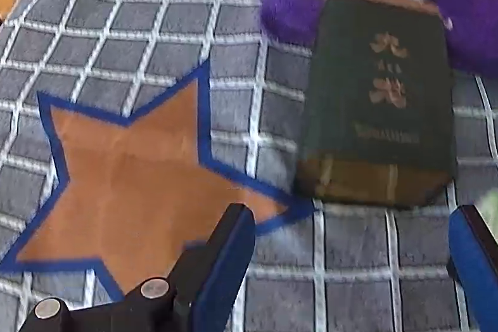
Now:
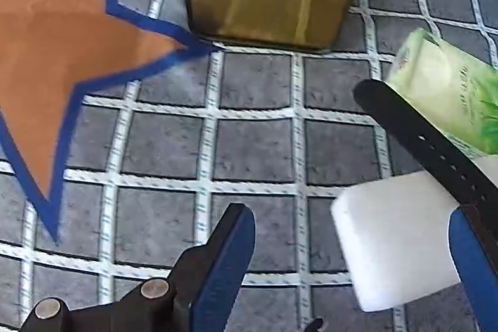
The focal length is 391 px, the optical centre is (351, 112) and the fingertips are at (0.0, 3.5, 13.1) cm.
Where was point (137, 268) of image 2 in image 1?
out of view
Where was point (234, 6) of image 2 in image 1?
[329, 166]
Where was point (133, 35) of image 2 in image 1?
[233, 194]
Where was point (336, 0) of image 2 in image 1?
[430, 179]
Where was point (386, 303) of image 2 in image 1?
out of view
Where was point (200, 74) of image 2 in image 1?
[305, 237]
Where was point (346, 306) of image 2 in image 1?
out of view
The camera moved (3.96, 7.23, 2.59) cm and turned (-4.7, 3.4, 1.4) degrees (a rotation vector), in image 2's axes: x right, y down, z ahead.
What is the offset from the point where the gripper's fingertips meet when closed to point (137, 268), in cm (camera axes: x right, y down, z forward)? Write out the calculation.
In image 1: out of view, so can't triangulate
Depth ≈ 13.4 cm
Right of the camera ≈ -8.8 cm
Down from the camera ≈ 6.4 cm
From the fingertips = (right, down, depth) − fingertips = (-8.8, 6.4, 13.4) − (0.0, 3.5, 13.1) = (-8.8, 2.9, 0.3) cm
If I closed now, would that point be between the fingertips? no
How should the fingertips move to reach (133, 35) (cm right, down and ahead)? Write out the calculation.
In image 1: (233, 194)
Lens distortion: too large to triangulate
Depth ≈ 18.4 cm
Right of the camera ≈ -11.8 cm
Down from the camera ≈ -4.2 cm
From the fingertips = (right, down, depth) − fingertips = (-11.8, -4.2, 18.4) − (0.0, 3.5, 13.1) = (-11.8, -7.7, 5.3) cm
If I closed now, would that point be between the fingertips? no
